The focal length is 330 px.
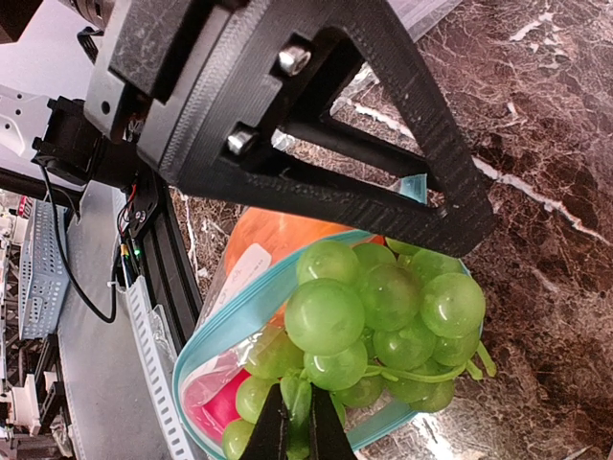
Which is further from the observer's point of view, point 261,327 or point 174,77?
point 261,327

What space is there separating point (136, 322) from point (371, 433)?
310 mm

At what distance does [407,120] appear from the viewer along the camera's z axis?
0.07m

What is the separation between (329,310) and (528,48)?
196 millimetres

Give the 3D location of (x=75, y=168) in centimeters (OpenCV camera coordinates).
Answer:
(-25.1, -7.0, 30.7)

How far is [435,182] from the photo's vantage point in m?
0.12

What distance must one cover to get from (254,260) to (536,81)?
0.18m

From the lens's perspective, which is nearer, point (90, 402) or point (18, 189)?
point (90, 402)

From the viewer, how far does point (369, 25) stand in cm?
5.3

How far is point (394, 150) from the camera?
11.4 cm

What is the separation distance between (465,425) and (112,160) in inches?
16.32

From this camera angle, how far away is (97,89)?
6.4 centimetres

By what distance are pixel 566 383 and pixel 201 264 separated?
27.2cm

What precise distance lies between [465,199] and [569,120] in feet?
0.40

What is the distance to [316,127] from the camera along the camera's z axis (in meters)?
0.11

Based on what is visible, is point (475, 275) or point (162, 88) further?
point (475, 275)

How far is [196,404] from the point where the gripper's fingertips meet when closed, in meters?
0.06

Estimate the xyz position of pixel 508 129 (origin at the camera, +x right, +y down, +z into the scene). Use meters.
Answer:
(0.113, -0.054, 0.146)

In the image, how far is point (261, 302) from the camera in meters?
0.09

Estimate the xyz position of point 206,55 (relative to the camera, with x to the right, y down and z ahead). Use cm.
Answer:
(-1.8, -3.4, 5.6)

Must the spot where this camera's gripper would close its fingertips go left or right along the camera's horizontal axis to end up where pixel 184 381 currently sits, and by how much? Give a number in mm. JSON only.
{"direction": "left", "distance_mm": 47}

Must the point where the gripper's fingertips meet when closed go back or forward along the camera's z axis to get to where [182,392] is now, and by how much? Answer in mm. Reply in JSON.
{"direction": "forward", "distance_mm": 29}

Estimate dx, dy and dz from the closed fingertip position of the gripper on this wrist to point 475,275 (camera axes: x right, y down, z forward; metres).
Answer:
(0.087, -0.030, 0.051)

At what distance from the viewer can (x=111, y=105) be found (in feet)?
0.21

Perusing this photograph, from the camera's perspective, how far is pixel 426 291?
7.8cm

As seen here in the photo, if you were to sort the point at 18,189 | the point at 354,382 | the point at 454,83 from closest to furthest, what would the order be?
the point at 354,382
the point at 454,83
the point at 18,189

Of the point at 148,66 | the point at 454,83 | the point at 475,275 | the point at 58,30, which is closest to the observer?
the point at 148,66
